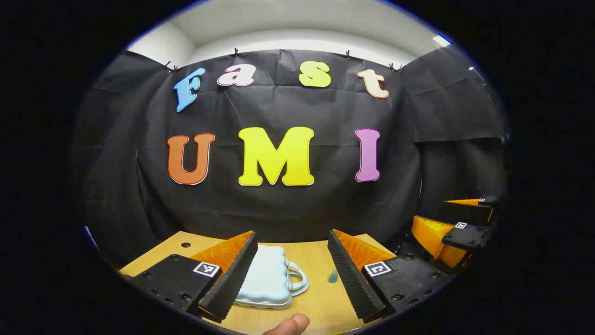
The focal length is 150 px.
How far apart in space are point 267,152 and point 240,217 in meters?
0.348

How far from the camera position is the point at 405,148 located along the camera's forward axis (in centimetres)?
63.6

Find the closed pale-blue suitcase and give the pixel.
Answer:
(267, 279)

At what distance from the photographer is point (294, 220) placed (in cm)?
61.7

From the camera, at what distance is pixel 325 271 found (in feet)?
1.351

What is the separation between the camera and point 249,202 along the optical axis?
0.594m

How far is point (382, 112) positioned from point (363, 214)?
61.5 centimetres

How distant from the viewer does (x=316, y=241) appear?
2.112 feet

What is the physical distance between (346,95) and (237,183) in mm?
707

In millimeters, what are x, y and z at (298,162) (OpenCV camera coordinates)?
(8, -34, 608)

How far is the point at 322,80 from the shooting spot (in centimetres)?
62.3

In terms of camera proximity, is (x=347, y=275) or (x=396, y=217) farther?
(x=396, y=217)

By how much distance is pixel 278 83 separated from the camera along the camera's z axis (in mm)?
607

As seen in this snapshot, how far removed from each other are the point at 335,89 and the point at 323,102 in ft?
0.403

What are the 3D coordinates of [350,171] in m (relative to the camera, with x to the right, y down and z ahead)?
(0.240, 0.013, 0.630)

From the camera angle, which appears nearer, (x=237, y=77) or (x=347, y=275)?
(x=347, y=275)

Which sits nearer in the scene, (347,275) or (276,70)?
(347,275)

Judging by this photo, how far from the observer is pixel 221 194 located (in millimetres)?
584
